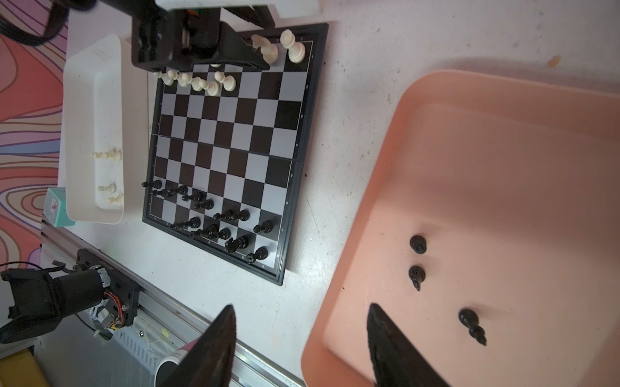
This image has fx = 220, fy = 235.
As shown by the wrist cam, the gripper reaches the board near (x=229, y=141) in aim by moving up.
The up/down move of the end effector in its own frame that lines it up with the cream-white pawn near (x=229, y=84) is 0.080 meters up.
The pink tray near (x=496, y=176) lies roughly 0.182 meters from the fingertips.
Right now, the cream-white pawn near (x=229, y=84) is 0.240 meters from the gripper tips.
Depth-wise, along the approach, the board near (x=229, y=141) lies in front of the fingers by 0.194 meters.
